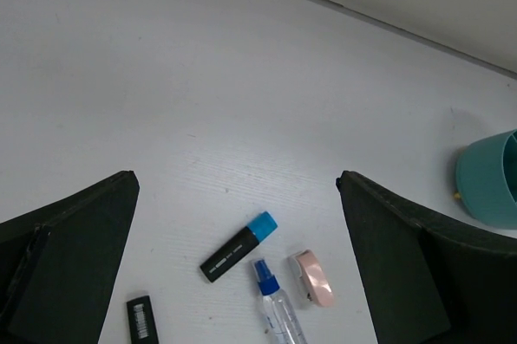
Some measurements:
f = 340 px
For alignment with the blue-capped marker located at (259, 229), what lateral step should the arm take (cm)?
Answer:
Estimate: 1.6 centimeters to the right.
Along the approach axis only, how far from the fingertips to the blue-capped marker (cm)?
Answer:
About 9.5 centimeters.
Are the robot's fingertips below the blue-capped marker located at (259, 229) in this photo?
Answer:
No.
